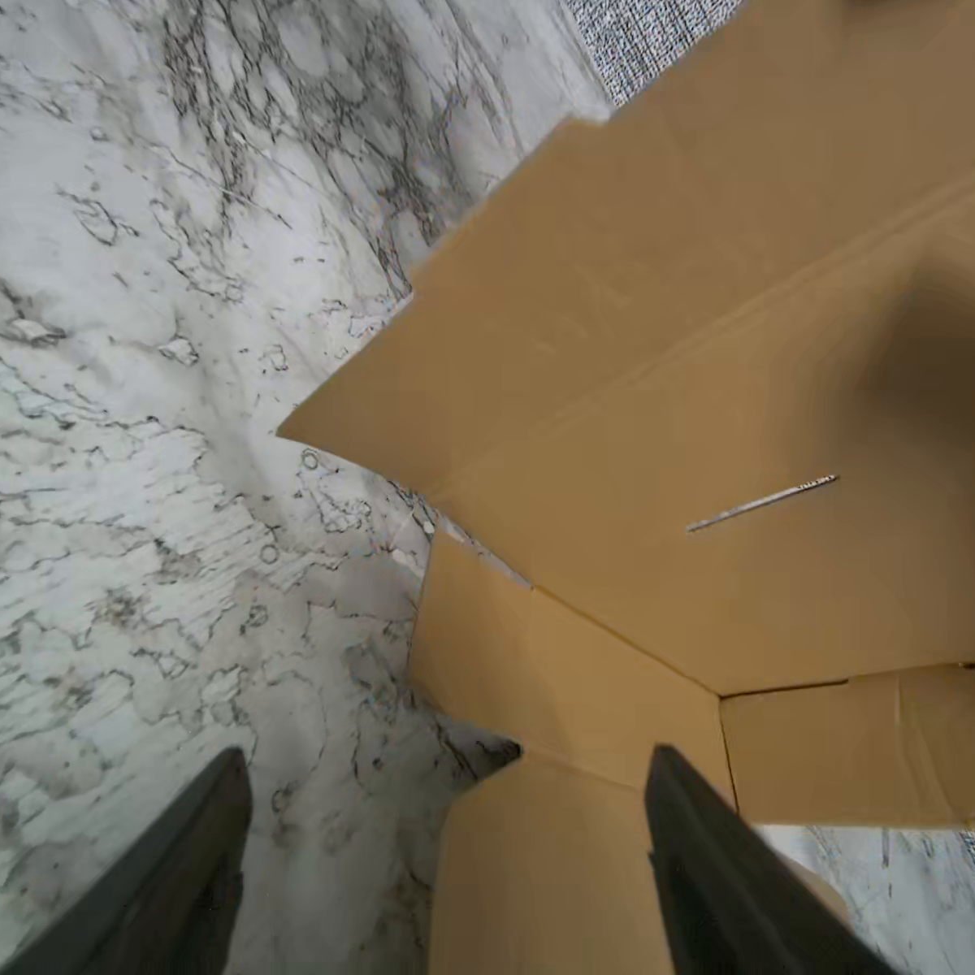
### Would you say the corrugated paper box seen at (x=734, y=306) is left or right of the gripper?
Right

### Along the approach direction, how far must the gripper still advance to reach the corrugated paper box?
Approx. 4.4 centimeters

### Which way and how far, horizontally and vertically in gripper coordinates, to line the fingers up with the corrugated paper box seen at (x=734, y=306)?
5.5 centimeters right, then 6.6 centimeters up

